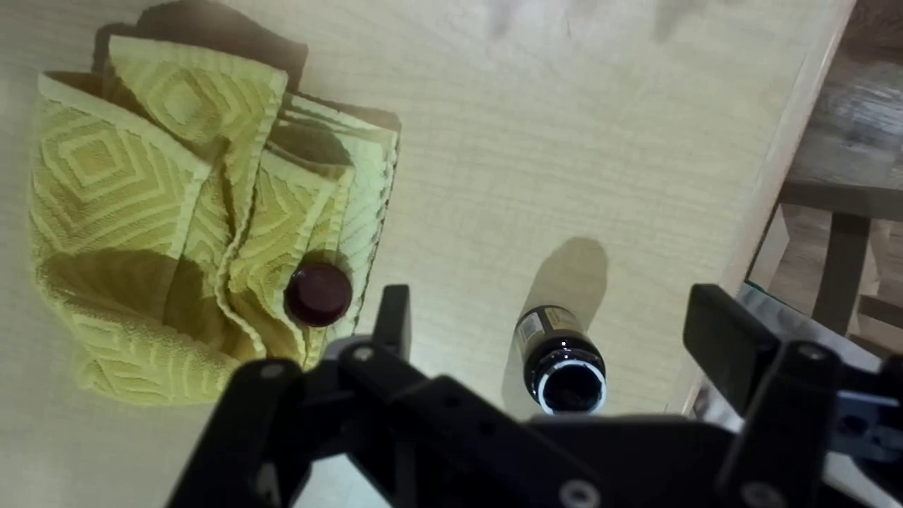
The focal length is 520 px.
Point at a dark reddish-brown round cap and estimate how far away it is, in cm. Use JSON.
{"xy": [319, 293], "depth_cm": 32.8}
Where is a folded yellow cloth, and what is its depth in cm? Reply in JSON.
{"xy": [120, 176], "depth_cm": 29.6}
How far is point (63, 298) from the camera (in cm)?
27.7
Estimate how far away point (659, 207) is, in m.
0.341
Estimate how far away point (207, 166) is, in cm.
29.4
